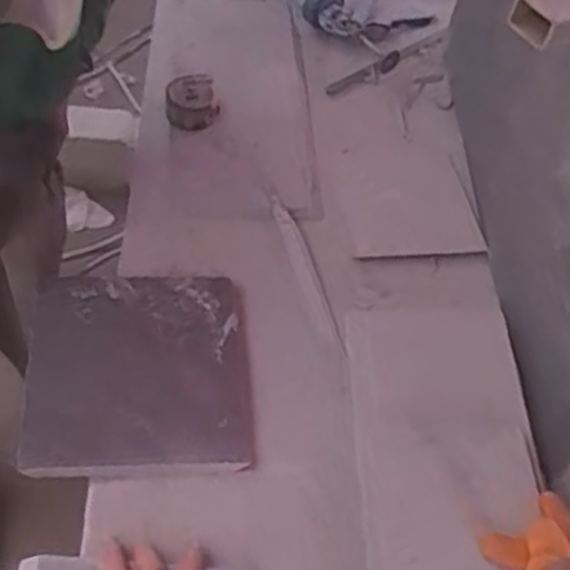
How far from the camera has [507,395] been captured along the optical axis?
806mm

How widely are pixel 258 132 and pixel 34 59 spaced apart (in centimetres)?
30.0

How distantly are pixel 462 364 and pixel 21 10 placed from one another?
0.55 metres

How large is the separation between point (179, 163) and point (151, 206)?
8.2 cm

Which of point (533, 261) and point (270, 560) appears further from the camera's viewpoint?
point (533, 261)

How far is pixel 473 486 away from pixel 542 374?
0.17 metres

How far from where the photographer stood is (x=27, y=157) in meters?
0.87

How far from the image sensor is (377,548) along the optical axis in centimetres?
73.2

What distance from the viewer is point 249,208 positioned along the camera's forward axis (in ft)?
3.37

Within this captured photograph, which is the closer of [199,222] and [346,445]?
[346,445]

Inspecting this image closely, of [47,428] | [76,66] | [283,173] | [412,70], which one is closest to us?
[47,428]

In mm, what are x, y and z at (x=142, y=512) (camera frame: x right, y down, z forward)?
(-132, 211, 764)

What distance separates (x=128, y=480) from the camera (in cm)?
79.2

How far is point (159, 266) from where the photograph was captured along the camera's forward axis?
0.98 metres

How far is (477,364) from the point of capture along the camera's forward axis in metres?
0.85

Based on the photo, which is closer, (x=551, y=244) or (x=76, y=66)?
(x=551, y=244)

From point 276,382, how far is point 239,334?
7.9 centimetres

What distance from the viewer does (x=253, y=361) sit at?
89.3 centimetres

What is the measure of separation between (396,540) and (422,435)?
11.3 centimetres

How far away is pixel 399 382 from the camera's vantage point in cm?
86.0

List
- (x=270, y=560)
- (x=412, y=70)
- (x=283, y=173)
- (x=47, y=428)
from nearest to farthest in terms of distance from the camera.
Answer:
(x=270, y=560)
(x=47, y=428)
(x=283, y=173)
(x=412, y=70)

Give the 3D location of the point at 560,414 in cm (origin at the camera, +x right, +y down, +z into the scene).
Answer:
(26.7, 12.6, 81.2)

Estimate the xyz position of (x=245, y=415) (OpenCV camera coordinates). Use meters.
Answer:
(-0.040, 0.133, 0.843)
